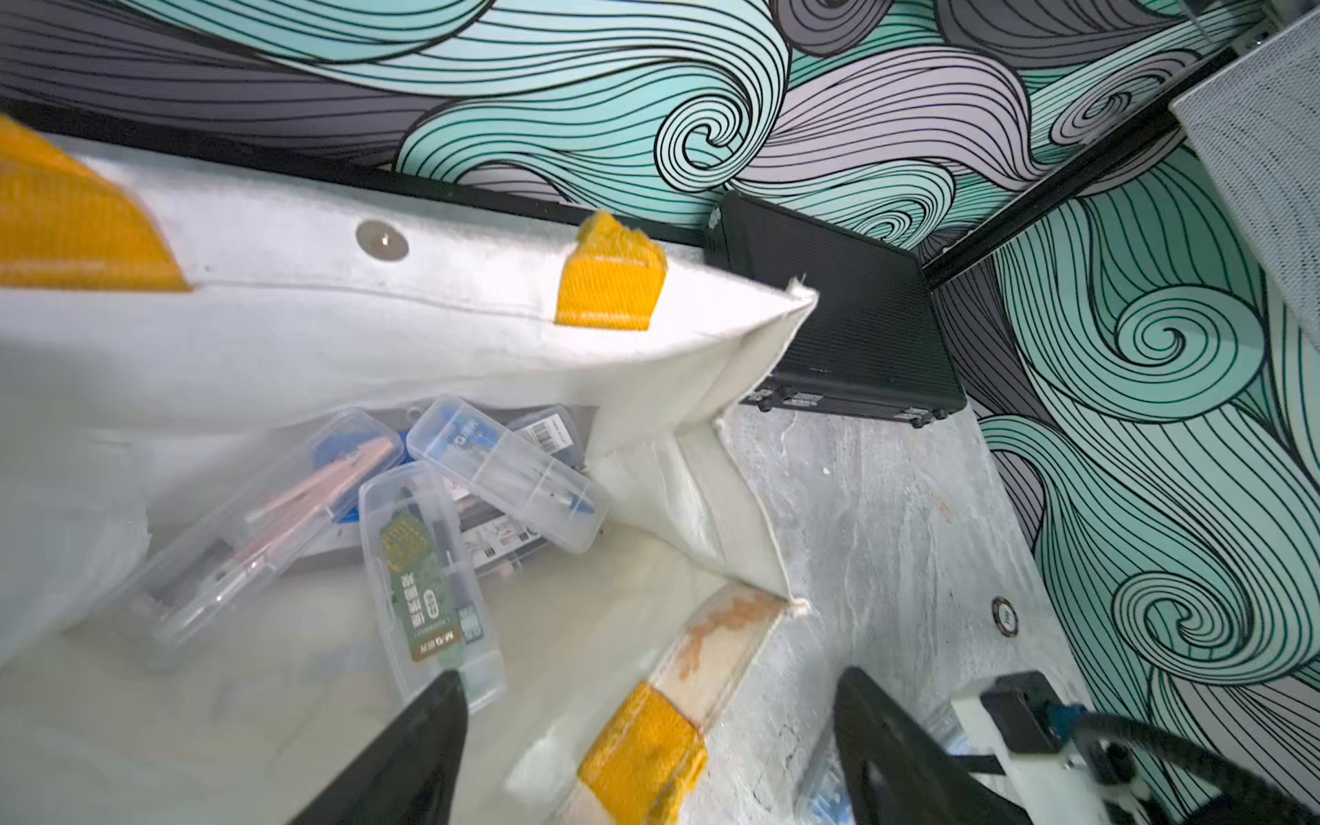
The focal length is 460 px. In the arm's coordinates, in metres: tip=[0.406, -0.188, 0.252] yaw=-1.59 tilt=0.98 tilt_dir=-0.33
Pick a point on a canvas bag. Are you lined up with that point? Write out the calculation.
Canvas bag: pixel (158, 388)
Where the gripper would land if lowered straight down: (517, 667)
Offset right in the picture ≈ -0.131 m
Offset up in the picture ≈ 0.075 m
Picture right, in the arm's axes = (cos(yaw), sin(yaw)) = (cos(-1.59), sin(-1.59)) = (-0.019, -1.000)
Picture up, in the arm's axes = (-sin(yaw), cos(yaw)) = (1.000, -0.019)
Move = offset right × picture right + offset up × picture up = -0.131 × (-0.019, -1.000) + 0.075 × (1.000, -0.019) = (0.077, 0.130) m
Goal = tip + move = (0.406, -0.188) + (0.077, 0.130) = (0.483, -0.058) m
Distance to move = √(0.077² + 0.130²) = 0.151 m
Lined up (within 0.02 m)? 0.151 ≥ 0.02, so no
